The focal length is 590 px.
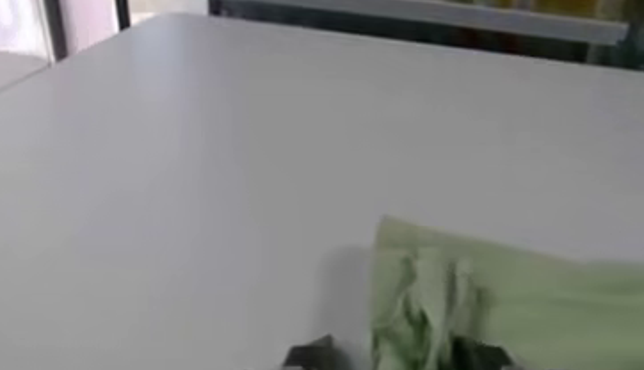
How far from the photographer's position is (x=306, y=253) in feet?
0.99

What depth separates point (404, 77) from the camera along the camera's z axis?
1.698ft

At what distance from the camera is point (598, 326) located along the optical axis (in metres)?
0.24

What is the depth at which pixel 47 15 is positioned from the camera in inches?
75.73

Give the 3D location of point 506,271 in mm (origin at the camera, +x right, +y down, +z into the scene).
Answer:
(89, 42, 277)

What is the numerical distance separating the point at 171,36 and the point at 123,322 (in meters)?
0.39

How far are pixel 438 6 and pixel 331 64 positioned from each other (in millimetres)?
605

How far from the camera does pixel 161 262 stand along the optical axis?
291 millimetres

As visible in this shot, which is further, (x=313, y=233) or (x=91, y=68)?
(x=91, y=68)

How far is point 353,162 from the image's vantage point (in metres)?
0.39

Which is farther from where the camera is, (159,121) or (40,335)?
(159,121)

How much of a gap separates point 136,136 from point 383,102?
0.19 m

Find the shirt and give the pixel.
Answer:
(417, 321)

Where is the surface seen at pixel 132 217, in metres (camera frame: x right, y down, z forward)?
(-0.102, 0.018, 0.323)

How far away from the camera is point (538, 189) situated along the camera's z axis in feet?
1.21

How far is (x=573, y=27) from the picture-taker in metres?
1.03

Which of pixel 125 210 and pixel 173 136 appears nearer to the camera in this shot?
pixel 125 210

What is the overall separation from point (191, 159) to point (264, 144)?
0.165 ft
